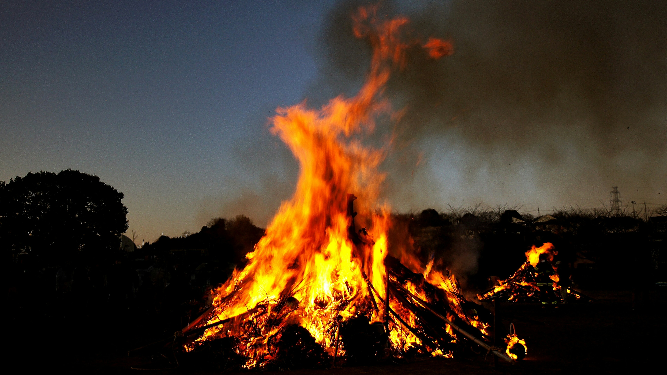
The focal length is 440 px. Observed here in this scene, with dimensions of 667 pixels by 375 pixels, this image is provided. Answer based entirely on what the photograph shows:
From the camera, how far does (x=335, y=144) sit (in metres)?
9.53

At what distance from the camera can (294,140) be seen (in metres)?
9.70

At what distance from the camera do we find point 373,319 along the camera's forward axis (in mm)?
7623

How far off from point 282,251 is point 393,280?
2334 mm

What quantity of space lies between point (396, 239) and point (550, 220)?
3333 centimetres

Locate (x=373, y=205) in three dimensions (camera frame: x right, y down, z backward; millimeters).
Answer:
(925, 414, -10165)

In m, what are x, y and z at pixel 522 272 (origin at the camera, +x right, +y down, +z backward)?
(8.41, 3.80, -19.38)

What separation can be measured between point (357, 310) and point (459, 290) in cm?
306

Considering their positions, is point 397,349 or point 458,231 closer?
point 397,349

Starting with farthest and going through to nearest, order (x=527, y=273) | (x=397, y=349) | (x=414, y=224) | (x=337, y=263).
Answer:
(x=414, y=224)
(x=527, y=273)
(x=337, y=263)
(x=397, y=349)

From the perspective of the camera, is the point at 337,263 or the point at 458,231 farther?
the point at 458,231

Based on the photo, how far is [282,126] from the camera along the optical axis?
9.80 meters

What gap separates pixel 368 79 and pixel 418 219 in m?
24.7

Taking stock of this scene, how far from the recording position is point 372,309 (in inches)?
304

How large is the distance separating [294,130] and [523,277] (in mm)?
14329

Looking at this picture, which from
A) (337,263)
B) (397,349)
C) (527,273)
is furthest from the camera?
(527,273)

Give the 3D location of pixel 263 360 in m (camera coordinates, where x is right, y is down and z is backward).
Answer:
(-1.10, 2.72, -6.84)

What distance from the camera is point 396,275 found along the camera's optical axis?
28.4 feet

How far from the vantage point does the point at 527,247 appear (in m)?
24.8

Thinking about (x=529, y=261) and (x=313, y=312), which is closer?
(x=313, y=312)

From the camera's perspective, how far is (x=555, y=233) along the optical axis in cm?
3361

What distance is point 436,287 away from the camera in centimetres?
888

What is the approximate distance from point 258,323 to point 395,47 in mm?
6720
